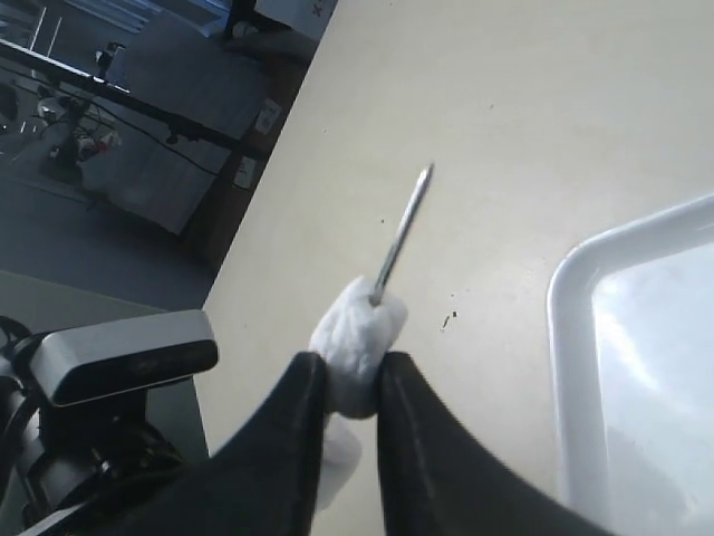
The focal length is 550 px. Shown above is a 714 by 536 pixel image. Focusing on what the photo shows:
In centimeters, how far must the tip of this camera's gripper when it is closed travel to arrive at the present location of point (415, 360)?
25.4

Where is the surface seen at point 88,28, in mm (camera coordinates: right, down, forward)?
(-2086, -1692, 4347)

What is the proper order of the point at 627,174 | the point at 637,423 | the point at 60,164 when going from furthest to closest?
the point at 60,164 > the point at 627,174 > the point at 637,423

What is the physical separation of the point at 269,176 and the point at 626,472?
25.96 inches

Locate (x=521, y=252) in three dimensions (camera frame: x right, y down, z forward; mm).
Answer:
(96, 5, 317)

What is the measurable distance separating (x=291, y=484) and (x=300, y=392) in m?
0.026

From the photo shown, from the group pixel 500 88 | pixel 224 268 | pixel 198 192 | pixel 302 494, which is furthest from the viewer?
pixel 198 192

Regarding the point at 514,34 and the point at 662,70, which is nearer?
the point at 662,70

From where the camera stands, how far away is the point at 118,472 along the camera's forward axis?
277 millimetres

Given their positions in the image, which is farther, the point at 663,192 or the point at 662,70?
the point at 662,70

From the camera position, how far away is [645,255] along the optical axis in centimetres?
24.6

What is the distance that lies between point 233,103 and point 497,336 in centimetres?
161.8

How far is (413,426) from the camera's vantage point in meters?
0.086

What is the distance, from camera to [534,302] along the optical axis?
0.971 feet

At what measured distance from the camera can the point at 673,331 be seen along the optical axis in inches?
8.86

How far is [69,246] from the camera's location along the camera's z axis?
1677 millimetres

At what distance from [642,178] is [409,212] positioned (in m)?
0.194

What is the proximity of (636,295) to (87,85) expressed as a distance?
1408 millimetres

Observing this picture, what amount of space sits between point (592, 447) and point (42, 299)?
1.434 meters

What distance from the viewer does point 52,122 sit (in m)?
2.514

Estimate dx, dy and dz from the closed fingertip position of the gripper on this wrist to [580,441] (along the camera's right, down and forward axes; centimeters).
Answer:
(9.9, 5.4, 12.3)

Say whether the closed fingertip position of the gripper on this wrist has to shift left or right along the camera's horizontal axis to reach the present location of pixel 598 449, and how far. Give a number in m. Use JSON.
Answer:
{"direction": "right", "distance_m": 0.104}

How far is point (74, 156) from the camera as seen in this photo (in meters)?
2.492

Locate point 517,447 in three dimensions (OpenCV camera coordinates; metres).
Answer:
(0.080, 0.100, 0.275)

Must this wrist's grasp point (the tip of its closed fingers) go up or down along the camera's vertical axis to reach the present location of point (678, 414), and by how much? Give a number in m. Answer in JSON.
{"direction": "down", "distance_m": 0.033}

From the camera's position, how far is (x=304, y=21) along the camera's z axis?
1.488 metres
